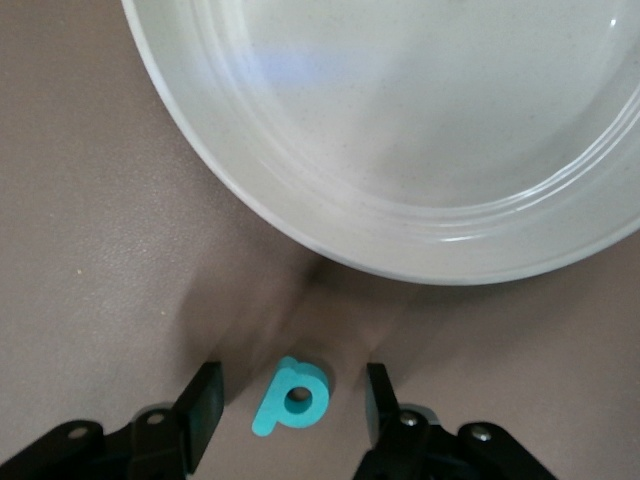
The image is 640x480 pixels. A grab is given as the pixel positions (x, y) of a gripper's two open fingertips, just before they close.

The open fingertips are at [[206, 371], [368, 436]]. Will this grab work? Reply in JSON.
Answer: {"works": true}

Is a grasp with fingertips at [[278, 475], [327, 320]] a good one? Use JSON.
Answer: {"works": true}

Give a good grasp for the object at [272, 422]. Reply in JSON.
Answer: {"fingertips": [[238, 380], [347, 418]]}

